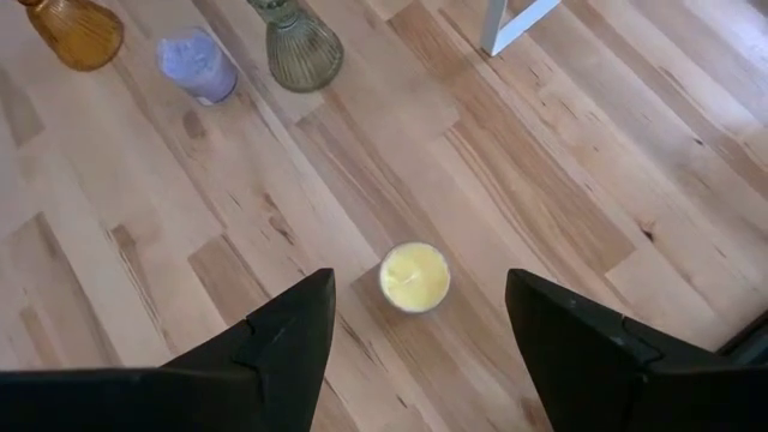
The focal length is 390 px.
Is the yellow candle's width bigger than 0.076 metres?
no
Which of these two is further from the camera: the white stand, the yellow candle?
the white stand
